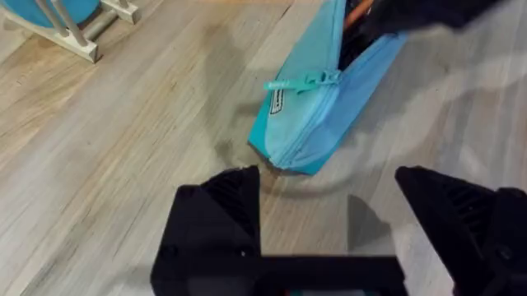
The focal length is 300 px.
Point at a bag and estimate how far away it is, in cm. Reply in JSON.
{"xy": [319, 94], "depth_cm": 22.6}
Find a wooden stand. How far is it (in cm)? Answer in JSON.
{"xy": [74, 39], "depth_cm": 31.5}
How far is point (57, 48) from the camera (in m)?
0.331
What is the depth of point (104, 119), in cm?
30.3
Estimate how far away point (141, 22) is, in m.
0.355
